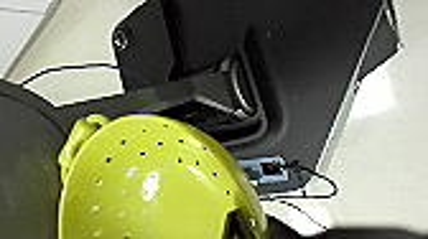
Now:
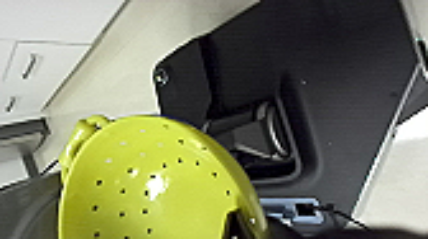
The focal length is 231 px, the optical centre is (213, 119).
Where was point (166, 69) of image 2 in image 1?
[126, 32]
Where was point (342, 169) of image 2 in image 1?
[306, 123]
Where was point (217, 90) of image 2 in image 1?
[181, 52]
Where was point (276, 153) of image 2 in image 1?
[240, 109]
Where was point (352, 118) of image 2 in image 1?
[317, 69]
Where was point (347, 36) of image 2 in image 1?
out of view
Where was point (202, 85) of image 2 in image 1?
[164, 46]
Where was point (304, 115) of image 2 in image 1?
[269, 70]
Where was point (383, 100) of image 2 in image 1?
[346, 48]
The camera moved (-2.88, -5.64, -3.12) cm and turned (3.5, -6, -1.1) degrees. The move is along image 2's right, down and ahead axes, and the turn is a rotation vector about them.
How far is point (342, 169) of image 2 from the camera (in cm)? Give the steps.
Same point in image 1: (306, 123)
Lens distortion: small
Corrected for the turn = (306, 123) rotated by (-3.5, 6, 1.1) degrees = (336, 140)
Parallax in y = 140 - 169 = -29 px
Pixels from centre = 140 - 119 = 21 px
Depth = (focal length * move down - pixels from centre * move ahead) / parallax = (231 * (-5.64) - 21 * (-3.12)) / (-29) = (-1302.84 - (-65.52)) / (-29) = -1237.32 / (-29) = 42.7 cm
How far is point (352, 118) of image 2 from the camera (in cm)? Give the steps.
Same point in image 1: (317, 69)
Lens distortion: small
Corrected for the turn = (317, 69) rotated by (-3.5, 6, 1.1) degrees = (347, 84)
Parallax in y = 84 - 118 = -34 px
Pixels from centre = 84 - 119 = -35 px
Depth = (focal length * move down - pixels from centre * move ahead) / parallax = (231 * (-5.64) - (-35) * (-3.12)) / (-34) = (-1302.84 - 109.2) / (-34) = -1412.04 / (-34) = 41.5 cm
